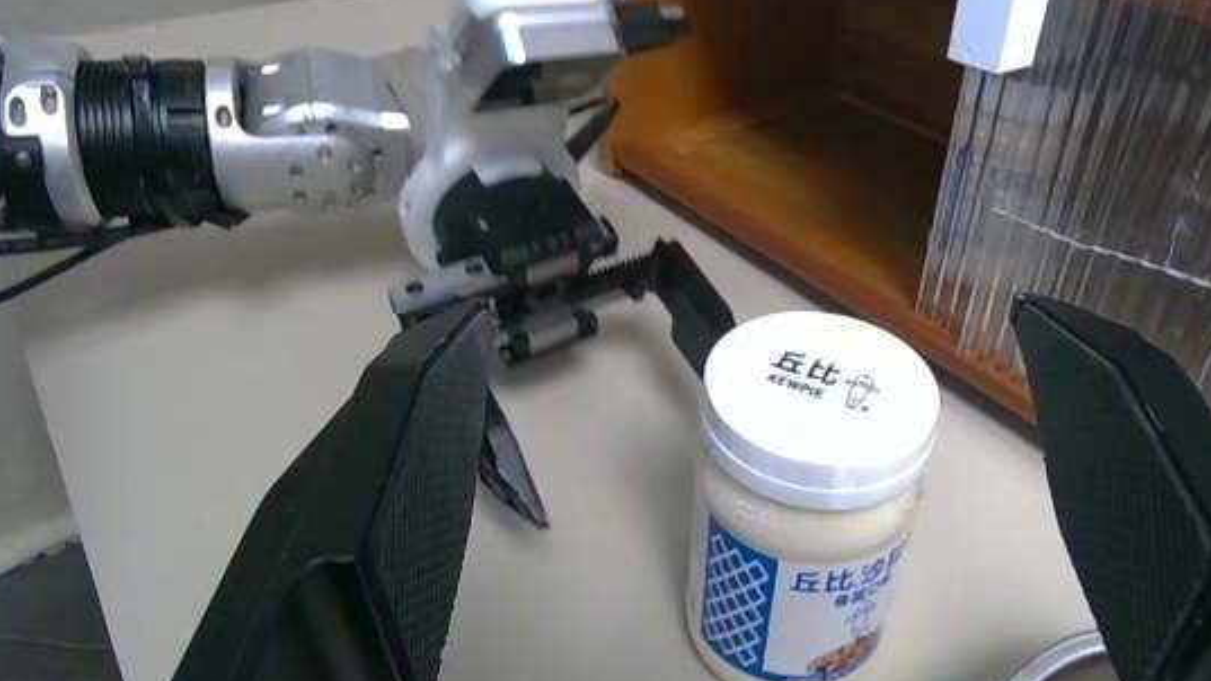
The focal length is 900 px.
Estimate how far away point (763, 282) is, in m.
0.393
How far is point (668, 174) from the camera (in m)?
0.429
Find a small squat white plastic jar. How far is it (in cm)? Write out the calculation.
Position in the image: (819, 411)
Edge pixels: (698, 498), (912, 516)
Span in the image = √((912 − 698)² + (516 − 498)²) = 215 px
True span ≈ 5.0 cm
Distance from the camera = focal length × true span / span in the image = 900 × 5.0 / 215 = 20.9 cm
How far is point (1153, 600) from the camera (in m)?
0.075
